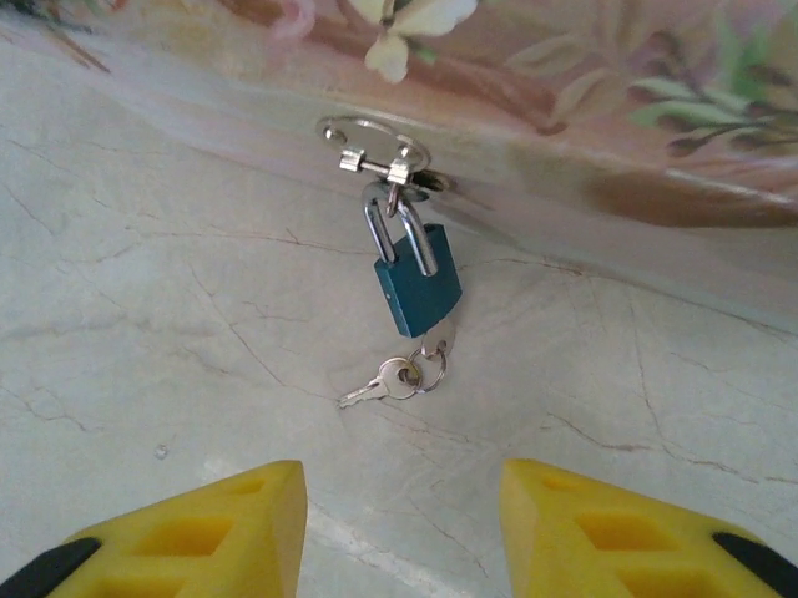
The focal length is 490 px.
1. Assuming identical actual sizes, which would cover fewer pixels: the small silver key seen at [375, 390] or the silver hasp seen at [375, 155]?
the small silver key
2. If the silver hasp seen at [375, 155] and the small silver key seen at [375, 390] were slid sideways until both sat on one line of sight from the camera, which would block the view of the other, the silver hasp seen at [375, 155] or the small silver key seen at [375, 390]?
the silver hasp
